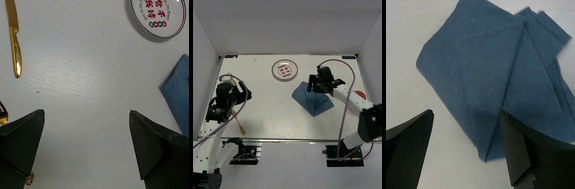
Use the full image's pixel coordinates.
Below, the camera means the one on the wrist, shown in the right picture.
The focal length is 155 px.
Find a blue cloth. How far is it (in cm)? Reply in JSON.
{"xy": [477, 66], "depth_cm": 21.7}
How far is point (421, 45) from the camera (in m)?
0.266
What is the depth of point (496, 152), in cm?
26.8
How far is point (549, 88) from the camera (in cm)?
21.1
